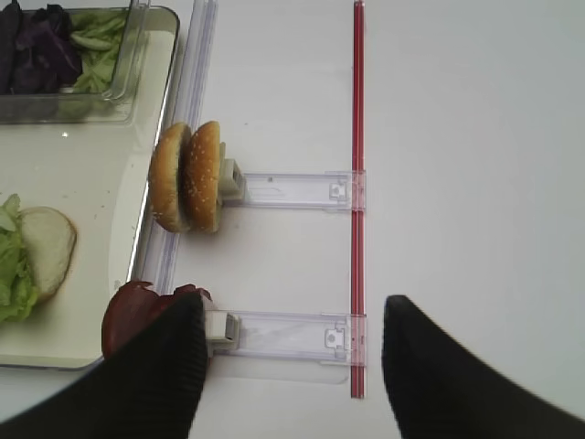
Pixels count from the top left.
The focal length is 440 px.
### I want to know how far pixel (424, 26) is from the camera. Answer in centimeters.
About 47.1 centimeters.

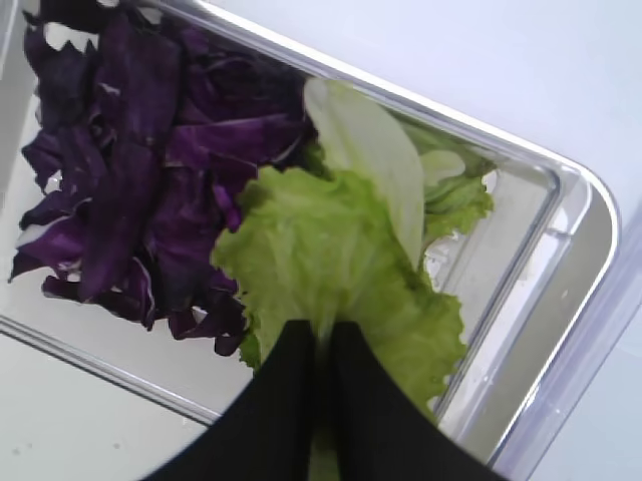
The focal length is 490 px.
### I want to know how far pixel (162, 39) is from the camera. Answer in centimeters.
About 16.5 centimeters.

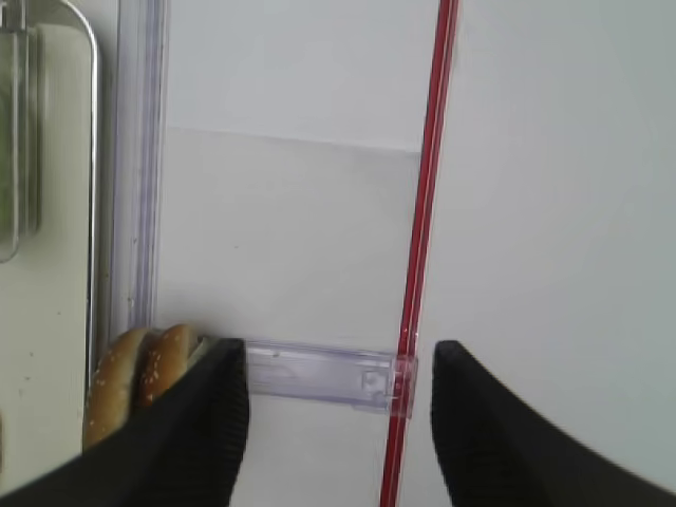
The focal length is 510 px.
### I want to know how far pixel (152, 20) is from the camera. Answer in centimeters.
About 29.4 centimeters.

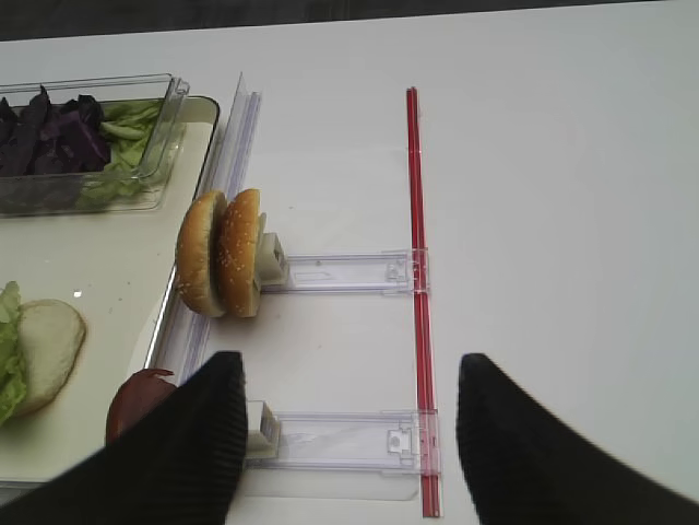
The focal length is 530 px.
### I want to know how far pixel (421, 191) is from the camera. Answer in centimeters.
About 46.2 centimeters.

